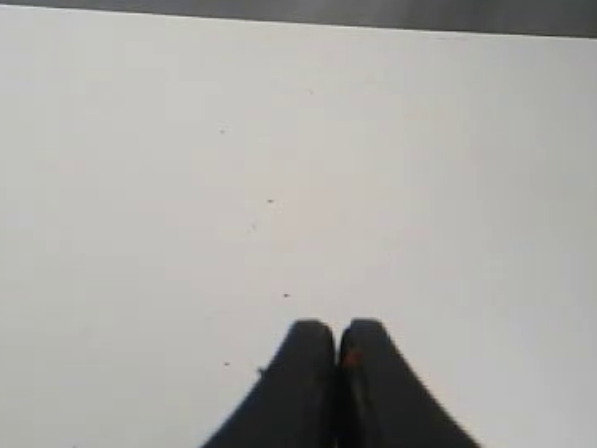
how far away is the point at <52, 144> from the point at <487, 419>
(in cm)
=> About 33.3cm, straight-line.
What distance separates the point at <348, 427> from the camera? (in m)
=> I'd say 0.099m.
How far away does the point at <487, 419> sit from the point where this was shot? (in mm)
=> Estimated at 378mm.
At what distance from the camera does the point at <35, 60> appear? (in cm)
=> Approximately 64.6cm.
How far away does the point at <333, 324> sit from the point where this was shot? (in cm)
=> It's 42.2cm away.
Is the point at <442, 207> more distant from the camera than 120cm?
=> no
